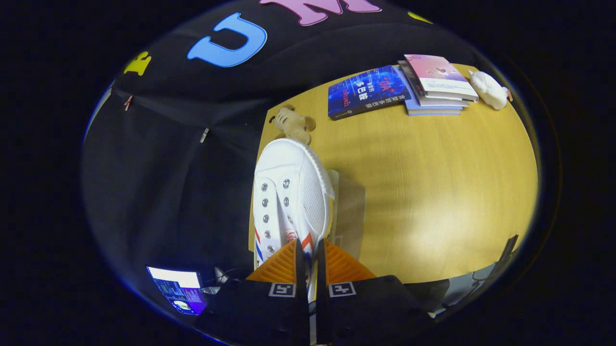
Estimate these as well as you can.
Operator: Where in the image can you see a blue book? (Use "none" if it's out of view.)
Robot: (368, 91)
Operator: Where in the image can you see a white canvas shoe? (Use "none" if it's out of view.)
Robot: (288, 192)
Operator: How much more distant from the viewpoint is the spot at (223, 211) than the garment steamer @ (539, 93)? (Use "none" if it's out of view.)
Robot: none
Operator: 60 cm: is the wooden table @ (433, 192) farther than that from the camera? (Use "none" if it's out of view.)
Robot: no
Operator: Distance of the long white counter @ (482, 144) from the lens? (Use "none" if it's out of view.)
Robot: none
